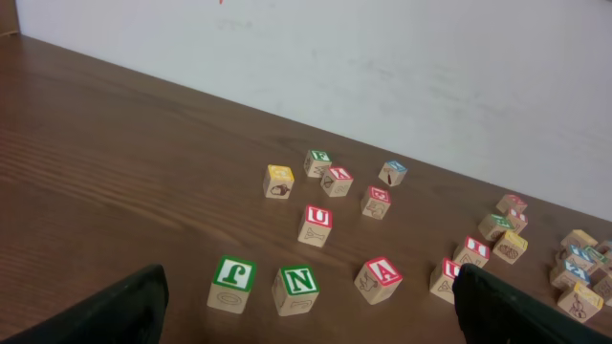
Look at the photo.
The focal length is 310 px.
- width across the yellow-faced cube at (279, 180): 4 centimetres
- the block at (234, 275) span across: 3 centimetres
- Euclidean the block at (234, 275)–the yellow-faced cube at (279, 180): 16 centimetres
